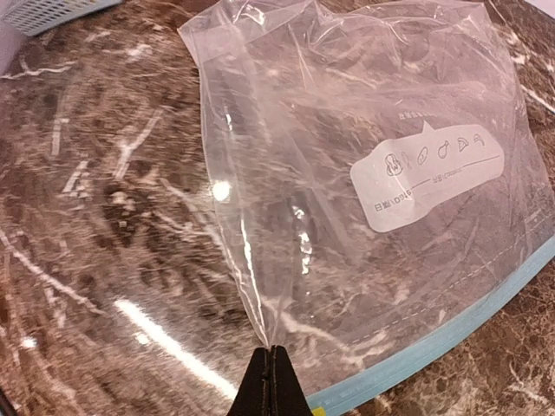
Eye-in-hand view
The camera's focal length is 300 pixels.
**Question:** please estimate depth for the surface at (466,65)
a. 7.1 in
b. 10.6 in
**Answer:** a

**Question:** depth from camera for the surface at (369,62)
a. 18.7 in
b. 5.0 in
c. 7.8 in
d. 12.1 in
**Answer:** c

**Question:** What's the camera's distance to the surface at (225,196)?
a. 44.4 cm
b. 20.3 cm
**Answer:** b

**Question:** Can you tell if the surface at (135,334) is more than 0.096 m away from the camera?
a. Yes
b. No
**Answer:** a

